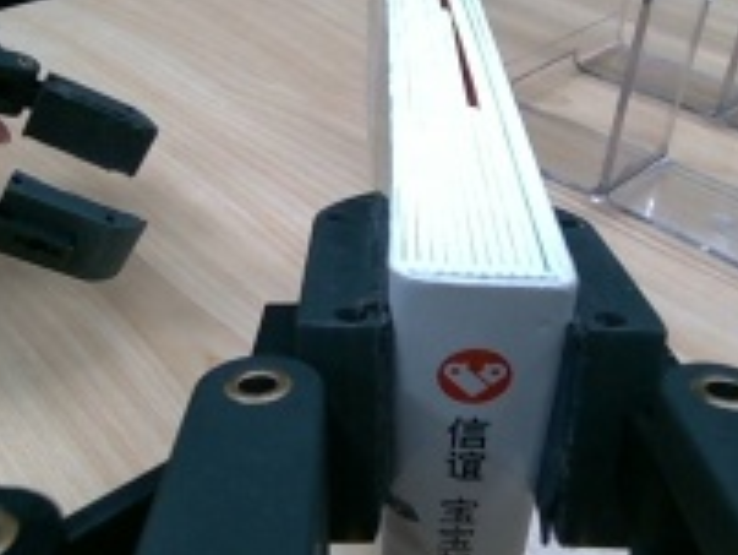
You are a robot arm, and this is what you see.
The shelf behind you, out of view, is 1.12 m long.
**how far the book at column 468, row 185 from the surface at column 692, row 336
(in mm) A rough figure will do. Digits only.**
191

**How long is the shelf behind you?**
1.12 m

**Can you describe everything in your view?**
Your dark gripper is holding a white book with thick pages, with a round red logo and black Chinese characters on its spine. A clear plastic holder stands at the upper right, and another pair of dark gripper fingers is visible on the left. Everything is above a pale surface with a wood-grain pattern.

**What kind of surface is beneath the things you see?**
A light wood-grain surface

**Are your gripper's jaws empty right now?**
No, your jaws are holding a white book.

